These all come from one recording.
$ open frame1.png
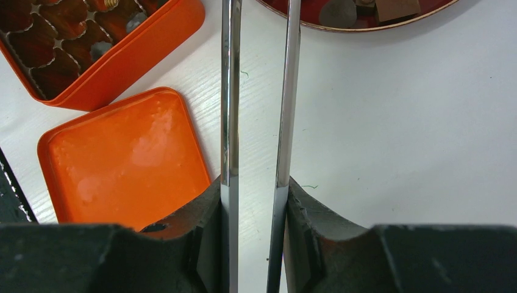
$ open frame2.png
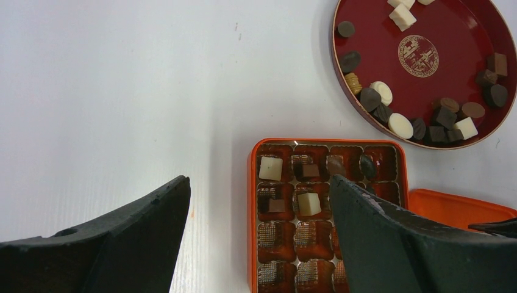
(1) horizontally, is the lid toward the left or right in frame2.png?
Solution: right
